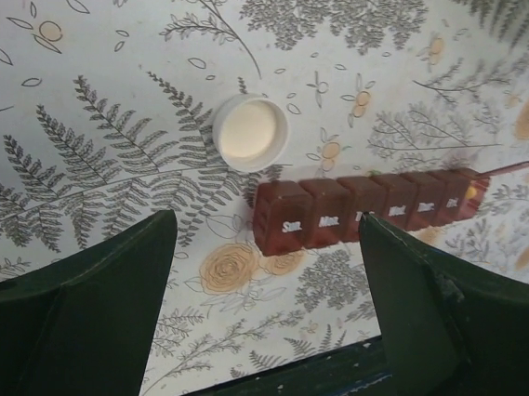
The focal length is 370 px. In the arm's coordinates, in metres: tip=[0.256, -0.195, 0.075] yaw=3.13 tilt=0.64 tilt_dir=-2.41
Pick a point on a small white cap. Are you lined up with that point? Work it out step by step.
Small white cap: at (250, 126)
Spot straight below the gripper: (215, 166)
Gap right in the picture: about 0.019 m
Gap up in the picture: about 0.020 m
Picture right, in the arm's axes = (cos(yaw), sin(yaw)) = (cos(3.13), sin(3.13)) = (-1.000, 0.012)
Picture up, in the arm's axes = (-sin(yaw), cos(yaw)) = (-0.012, -1.000)
Move = gap right * picture right + gap up * picture up = 0.019 * (-1.000, 0.012) + 0.020 * (-0.012, -1.000) = (-0.019, -0.020) m
Target = tip + move = (0.256, -0.195) + (-0.019, -0.020) = (0.237, -0.215) m
Distance to move = sqrt((-0.019)^2 + (-0.020)^2) = 0.028 m
Lined up (within 0.02 m)? 0.028 >= 0.02, so no
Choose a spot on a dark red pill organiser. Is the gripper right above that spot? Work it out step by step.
Dark red pill organiser: at (311, 214)
Spot straight below the gripper: (215, 166)
Gap right in the picture: about 0.047 m
Gap up in the picture: about -0.031 m
Picture right, in the arm's axes = (cos(yaw), sin(yaw)) = (cos(3.13), sin(3.13)) = (-1.000, 0.012)
Picture up, in the arm's axes = (-sin(yaw), cos(yaw)) = (-0.012, -1.000)
Move = gap right * picture right + gap up * picture up = 0.047 * (-1.000, 0.012) + (-0.031) * (-0.012, -1.000) = (-0.047, 0.032) m
Target = tip + move = (0.256, -0.195) + (-0.047, 0.032) = (0.209, -0.163) m
Distance to move = sqrt((-0.047)^2 + 0.032^2) = 0.057 m
Lined up (within 0.02 m)? 0.057 >= 0.02, so no
